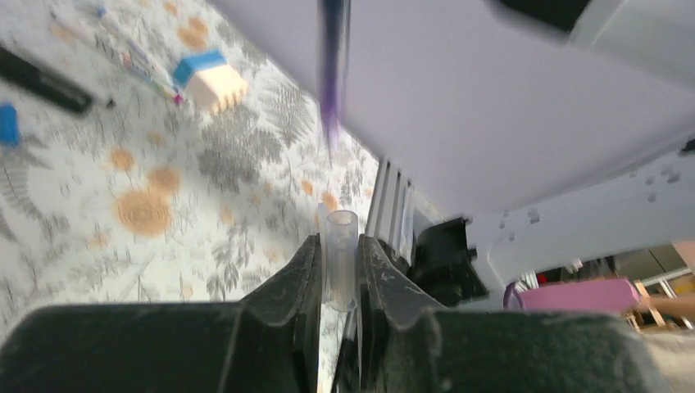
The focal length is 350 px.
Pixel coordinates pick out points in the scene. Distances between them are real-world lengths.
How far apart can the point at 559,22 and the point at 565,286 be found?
642 millimetres

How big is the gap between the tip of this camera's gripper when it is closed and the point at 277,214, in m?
0.28

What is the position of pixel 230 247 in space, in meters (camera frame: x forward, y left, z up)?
(0.347, 0.117, -0.047)

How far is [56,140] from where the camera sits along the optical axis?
285 mm

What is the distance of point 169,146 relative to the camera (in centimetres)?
35.8

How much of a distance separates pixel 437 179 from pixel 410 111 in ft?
0.50

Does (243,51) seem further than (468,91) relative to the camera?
No

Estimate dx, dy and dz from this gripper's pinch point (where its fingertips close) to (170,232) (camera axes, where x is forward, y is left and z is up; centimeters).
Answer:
(16.2, 15.7, -1.0)

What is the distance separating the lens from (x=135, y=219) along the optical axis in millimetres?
296

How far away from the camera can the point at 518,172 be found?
660 millimetres

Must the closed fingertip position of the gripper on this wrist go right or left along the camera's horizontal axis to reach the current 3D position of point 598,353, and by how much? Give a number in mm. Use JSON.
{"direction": "right", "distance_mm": 24}

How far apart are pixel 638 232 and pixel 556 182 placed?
0.40 metres

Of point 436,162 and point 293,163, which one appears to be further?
point 436,162

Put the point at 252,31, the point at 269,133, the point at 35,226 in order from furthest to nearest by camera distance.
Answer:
the point at 252,31 > the point at 269,133 > the point at 35,226

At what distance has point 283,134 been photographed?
0.50 meters

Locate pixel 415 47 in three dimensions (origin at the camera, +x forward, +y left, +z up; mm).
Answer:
(558, -105, 244)

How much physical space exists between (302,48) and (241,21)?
106mm

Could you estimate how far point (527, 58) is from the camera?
54.0 centimetres

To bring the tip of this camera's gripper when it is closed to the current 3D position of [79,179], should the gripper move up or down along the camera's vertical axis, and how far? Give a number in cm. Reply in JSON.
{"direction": "up", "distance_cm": 3.5}

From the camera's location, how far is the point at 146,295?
272 mm

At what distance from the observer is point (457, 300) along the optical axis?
359mm

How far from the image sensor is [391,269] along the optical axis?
10.1 centimetres

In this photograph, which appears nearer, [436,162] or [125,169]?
[125,169]

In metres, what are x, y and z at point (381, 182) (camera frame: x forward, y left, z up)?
(0.628, -0.057, 0.031)

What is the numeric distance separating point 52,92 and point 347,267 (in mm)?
316

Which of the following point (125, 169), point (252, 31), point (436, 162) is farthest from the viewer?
point (436, 162)

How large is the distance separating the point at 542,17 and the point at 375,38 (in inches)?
15.48
